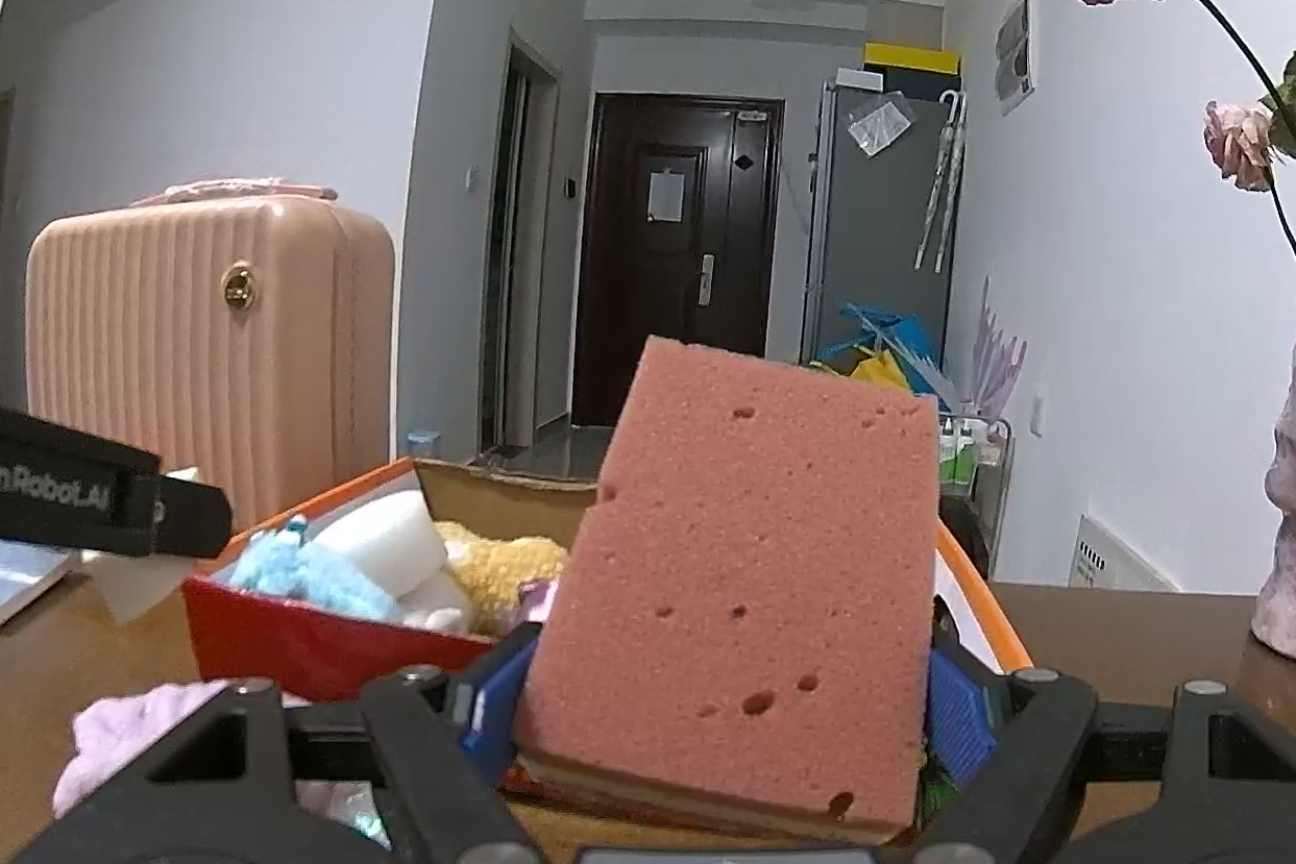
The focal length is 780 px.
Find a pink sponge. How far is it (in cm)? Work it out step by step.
Location: (736, 640)
Endpoints: (571, 556), (928, 631)
Apparent size = √((928 − 571)² + (631 − 556)²) = 365 px
Real size ≈ 6.3 cm
Depth = focal length × real size ÷ apparent size = 780 × 6.3 ÷ 365 = 13.5 cm
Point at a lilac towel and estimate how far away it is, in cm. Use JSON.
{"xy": [116, 730], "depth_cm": 18.0}
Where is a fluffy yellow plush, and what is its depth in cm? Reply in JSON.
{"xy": [487, 569], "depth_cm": 35.8}
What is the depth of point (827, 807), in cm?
10.9
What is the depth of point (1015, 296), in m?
2.014
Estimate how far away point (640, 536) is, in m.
0.136
